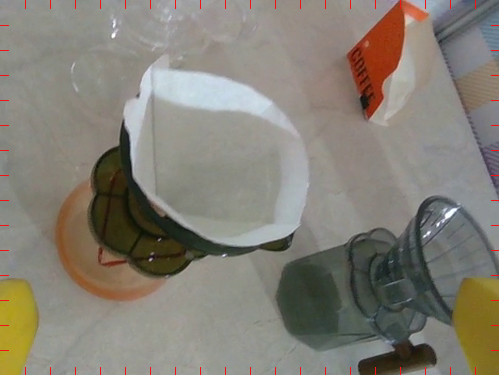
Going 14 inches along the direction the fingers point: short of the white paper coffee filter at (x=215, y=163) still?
No.

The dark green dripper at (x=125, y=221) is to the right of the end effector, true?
No.

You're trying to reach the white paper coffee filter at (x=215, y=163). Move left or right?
left

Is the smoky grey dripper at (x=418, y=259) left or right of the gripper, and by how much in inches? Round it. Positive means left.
-5

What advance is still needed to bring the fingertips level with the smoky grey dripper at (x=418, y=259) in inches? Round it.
6

